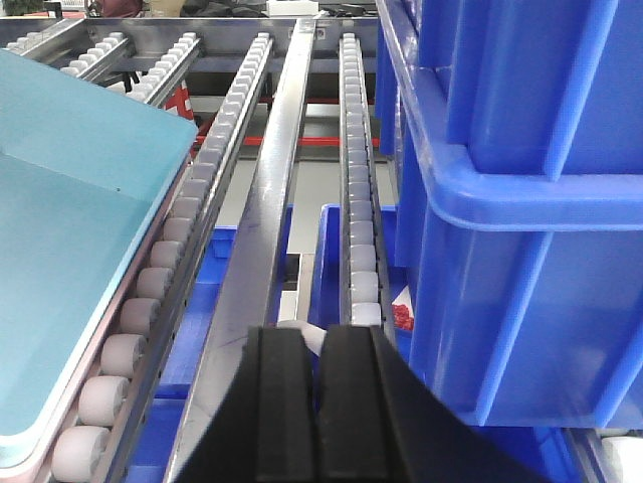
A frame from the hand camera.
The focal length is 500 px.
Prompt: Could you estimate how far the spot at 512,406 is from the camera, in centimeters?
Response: 28.3cm

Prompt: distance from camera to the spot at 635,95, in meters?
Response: 0.179m

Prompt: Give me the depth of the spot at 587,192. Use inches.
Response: 7.3in

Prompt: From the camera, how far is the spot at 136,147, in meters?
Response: 0.470m

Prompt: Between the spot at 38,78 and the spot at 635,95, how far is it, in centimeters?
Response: 43.5cm

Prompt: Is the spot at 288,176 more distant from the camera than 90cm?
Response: no

